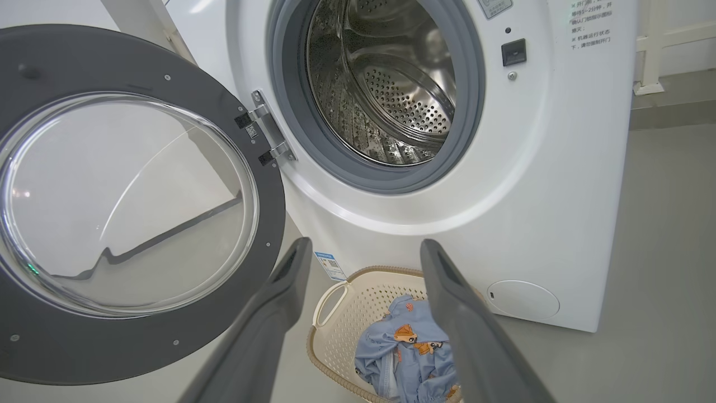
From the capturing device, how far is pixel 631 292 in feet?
1.504

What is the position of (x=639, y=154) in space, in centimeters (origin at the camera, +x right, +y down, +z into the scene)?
(76.2, -12.7, 71.1)

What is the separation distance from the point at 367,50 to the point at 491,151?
1.438ft

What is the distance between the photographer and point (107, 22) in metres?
1.054

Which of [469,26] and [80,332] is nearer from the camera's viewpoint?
[469,26]

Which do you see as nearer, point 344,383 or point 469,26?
point 469,26

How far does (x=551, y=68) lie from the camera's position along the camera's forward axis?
0.247 m

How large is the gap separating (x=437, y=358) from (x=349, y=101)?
59.4 centimetres

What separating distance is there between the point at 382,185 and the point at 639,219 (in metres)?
0.569

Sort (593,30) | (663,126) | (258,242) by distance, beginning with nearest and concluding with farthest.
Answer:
(593,30) → (258,242) → (663,126)

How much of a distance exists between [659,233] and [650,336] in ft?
0.795

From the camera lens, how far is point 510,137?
0.314 m

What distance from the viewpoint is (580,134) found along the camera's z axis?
26.2 cm

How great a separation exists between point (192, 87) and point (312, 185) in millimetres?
257

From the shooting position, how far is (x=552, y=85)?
25.2 cm

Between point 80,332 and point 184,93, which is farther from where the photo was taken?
point 184,93

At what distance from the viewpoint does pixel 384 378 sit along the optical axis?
17.66 inches

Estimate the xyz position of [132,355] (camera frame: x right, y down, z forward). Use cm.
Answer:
(-29.5, 20.3, 35.1)

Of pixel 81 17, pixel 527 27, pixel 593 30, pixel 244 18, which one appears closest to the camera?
pixel 593 30

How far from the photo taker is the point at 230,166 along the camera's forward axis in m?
0.469

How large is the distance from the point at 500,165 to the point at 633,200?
1.733 ft

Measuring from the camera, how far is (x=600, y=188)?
0.282m

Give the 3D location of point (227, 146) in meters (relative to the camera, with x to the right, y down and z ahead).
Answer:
(-0.215, -0.091, 0.457)
